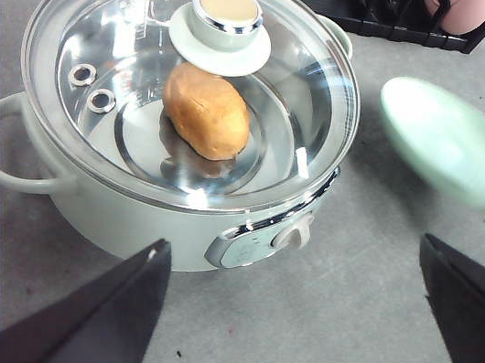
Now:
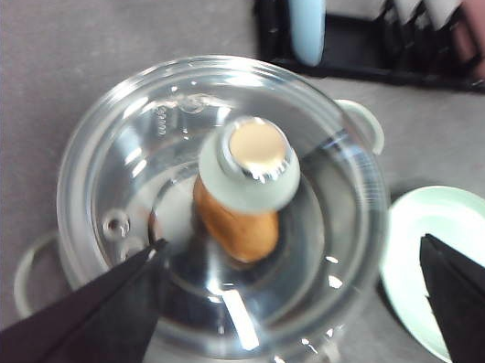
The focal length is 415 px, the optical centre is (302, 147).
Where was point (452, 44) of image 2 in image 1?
[419, 2]
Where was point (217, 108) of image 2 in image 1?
hidden
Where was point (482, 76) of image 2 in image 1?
[448, 29]
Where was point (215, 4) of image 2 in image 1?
out of view
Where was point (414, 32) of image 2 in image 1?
out of view
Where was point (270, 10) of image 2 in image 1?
out of view
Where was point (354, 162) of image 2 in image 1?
[325, 64]
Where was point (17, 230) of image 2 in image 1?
out of view
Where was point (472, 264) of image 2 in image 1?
on the gripper
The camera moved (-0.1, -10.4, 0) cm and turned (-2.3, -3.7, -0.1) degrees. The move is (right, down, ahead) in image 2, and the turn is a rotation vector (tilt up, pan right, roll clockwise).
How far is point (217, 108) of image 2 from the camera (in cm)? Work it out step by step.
In image 1: hidden, so can't triangulate
Depth by eye ~ 38.6 cm
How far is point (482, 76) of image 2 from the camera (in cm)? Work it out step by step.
In image 1: (448, 29)
Lens distortion: small
Without the rotation = (448, 29) rotated by (2.3, 3.7, 0.1) degrees = (481, 8)
Parallax in y = 8 - 76 = -68 px
Pixels from centre = 8 - 147 = -139 px
Depth = (focal length * move down - pixels from centre * move ahead) / parallax = (415 * (-10.4) - (-139) * 0) / (-68) = (-4316 - 0) / (-68) = -4316 / (-68) = 63.5 cm
